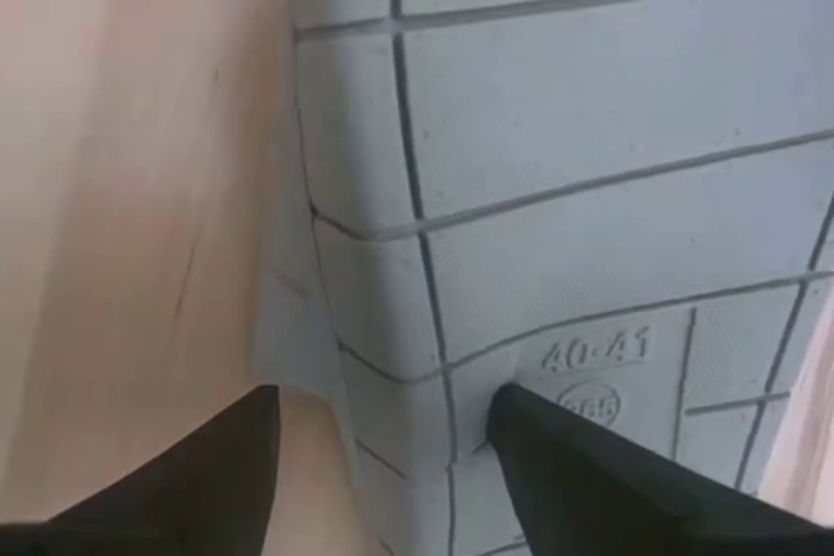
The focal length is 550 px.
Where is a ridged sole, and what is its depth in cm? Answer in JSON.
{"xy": [604, 202], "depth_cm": 9.2}
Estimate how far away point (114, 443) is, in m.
0.103
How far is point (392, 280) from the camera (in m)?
0.089
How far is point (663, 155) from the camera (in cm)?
9.1
